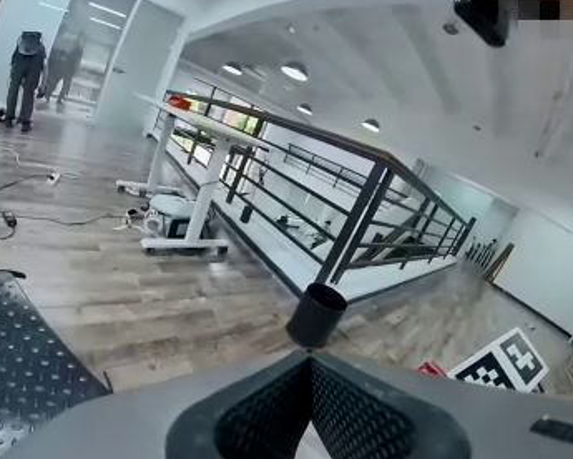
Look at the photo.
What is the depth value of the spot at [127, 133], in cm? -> 393.6
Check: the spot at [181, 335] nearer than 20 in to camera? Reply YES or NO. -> NO.
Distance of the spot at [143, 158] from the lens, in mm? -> 2949
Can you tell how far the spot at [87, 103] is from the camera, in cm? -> 344.7
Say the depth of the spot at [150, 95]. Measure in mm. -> 4044
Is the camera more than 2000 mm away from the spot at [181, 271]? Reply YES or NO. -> NO.
